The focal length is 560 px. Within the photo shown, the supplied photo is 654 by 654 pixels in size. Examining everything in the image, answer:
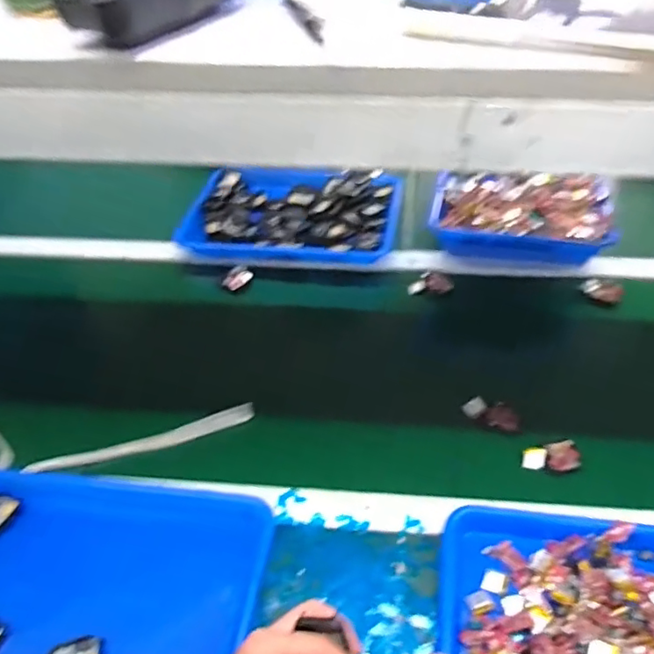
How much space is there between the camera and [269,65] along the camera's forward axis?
0.31m

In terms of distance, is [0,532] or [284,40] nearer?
[284,40]

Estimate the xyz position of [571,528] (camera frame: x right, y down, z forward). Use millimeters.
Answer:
(234, 193, 500)

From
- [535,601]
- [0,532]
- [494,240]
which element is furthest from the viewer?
[494,240]

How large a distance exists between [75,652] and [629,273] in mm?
833

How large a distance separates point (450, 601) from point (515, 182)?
659 millimetres

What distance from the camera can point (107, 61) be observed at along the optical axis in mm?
319

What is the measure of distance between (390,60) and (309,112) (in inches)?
2.13

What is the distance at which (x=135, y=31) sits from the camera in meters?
0.31

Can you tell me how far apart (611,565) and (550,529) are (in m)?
0.06

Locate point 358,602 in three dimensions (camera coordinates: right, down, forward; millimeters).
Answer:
(30, 257, 490)

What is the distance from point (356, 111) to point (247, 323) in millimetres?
530

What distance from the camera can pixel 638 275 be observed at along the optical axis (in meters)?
0.81

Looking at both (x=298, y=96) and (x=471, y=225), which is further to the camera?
(x=471, y=225)

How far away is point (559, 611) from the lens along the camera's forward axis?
454 millimetres

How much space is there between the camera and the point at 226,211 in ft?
3.02

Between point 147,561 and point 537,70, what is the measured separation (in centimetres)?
58.1

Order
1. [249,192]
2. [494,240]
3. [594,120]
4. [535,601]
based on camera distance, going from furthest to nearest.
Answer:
[249,192], [494,240], [535,601], [594,120]

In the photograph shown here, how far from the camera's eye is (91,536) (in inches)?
23.46

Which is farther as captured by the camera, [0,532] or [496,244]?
[496,244]

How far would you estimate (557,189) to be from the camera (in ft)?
2.67

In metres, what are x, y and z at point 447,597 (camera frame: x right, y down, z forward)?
(0.108, 0.242, 0.467)

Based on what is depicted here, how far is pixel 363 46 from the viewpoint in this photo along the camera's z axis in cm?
31.9
